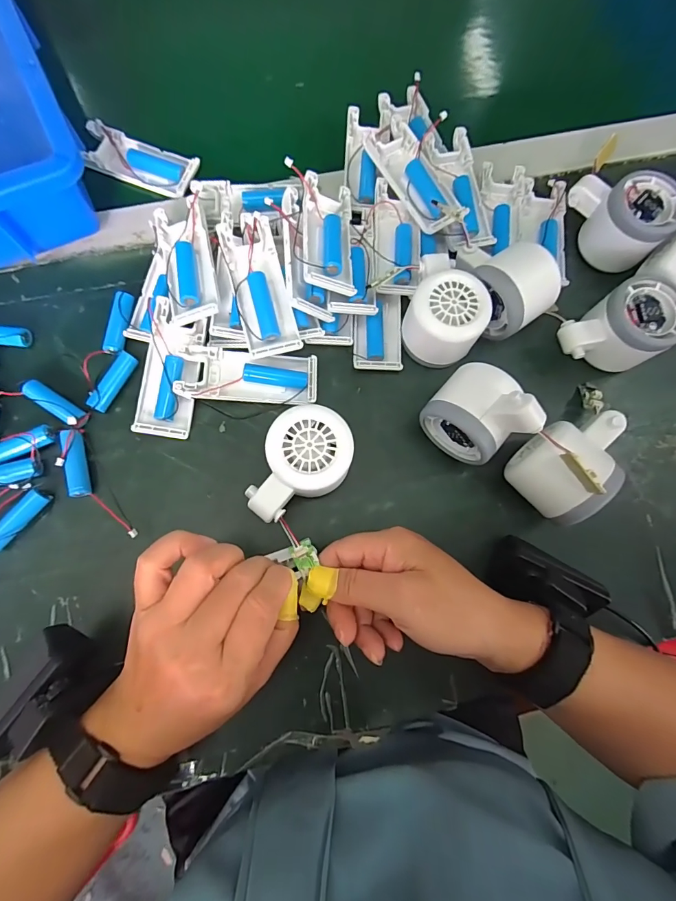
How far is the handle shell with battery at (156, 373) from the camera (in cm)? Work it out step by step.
Edges: (167, 298), (145, 435)
Physical size ≈ 10.7 cm
Apparent size = sqrt((167 - 145)^2 + (435 - 298)^2) = 139 px
Focal length ≈ 400 px
Distance from the camera = focal length * physical size / apparent size = 400 * 10.7 / 139 = 30.8 cm
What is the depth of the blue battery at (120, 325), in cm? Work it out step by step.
Edges: (126, 292), (111, 353)
Physical size ≈ 5.1 cm
Apparent size = sqrt((126 - 111)^2 + (353 - 292)^2) = 63 px
Distance from the camera = focal length * physical size / apparent size = 400 * 5.1 / 63 = 32.4 cm
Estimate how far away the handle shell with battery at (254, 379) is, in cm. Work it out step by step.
Edges: (174, 383), (316, 393)
Physical size ≈ 11.1 cm
Apparent size = sqrt((316 - 174)^2 + (393 - 383)^2) = 142 px
Distance from the camera = focal length * physical size / apparent size = 400 * 11.1 / 142 = 31.3 cm
